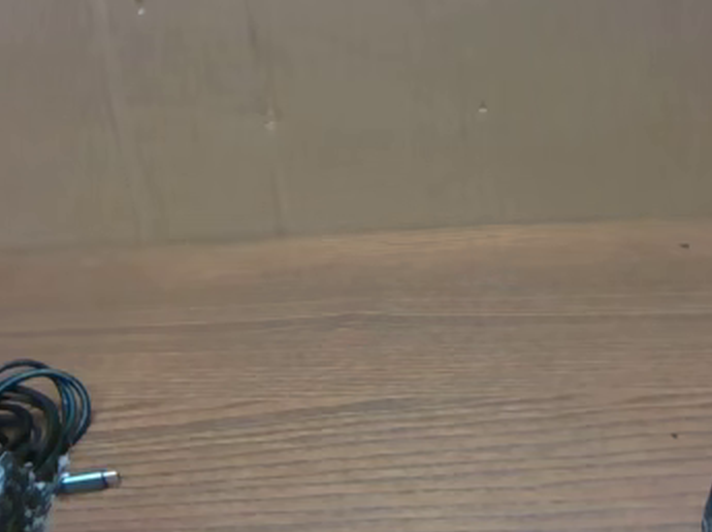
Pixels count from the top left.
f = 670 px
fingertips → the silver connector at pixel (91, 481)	32.9 centimeters.
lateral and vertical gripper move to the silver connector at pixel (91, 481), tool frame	Left 16.1 centimeters, then down 19.7 centimeters.
